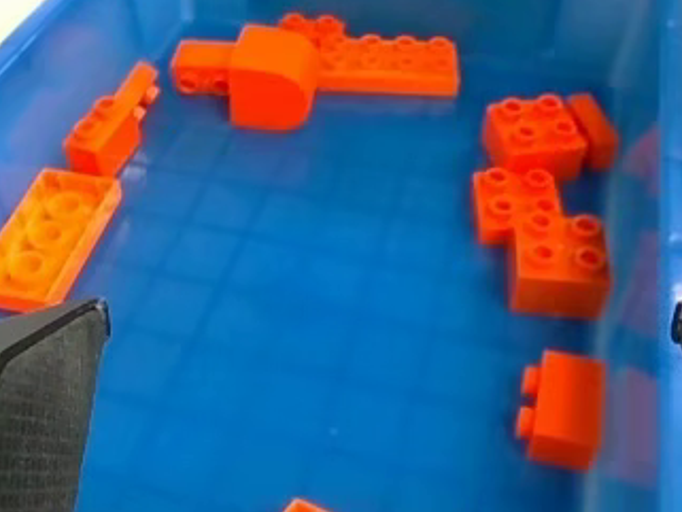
Input: Okay, the surface at x=315, y=13 versus the surface at x=434, y=196: which one's closer to the camera?
Output: the surface at x=434, y=196
Input: Depth to the surface at x=52, y=126, please. Roughly is fine.
Output: approximately 306 mm
Input: I'd like the distance from the camera to the surface at x=343, y=175. Roughly is fine.
Output: approximately 329 mm
Input: how far away is the surface at x=141, y=188 from the camera in this shot
Roughly is fine.
Output: approximately 320 mm
Input: how far is the surface at x=209, y=474 from the surface at x=141, y=188 in real life
Roughly is fine.
Output: approximately 127 mm
Input: The surface at x=96, y=311 and the surface at x=52, y=126: distance? Roughly is fine.
Output: approximately 228 mm
Input: What's the distance to the surface at x=209, y=474 from the camera position? Roughly is fine.
Output: approximately 239 mm
Input: Tell me the distance from the viewpoint to the surface at x=96, y=311. Roughly is fine.
Output: approximately 99 mm
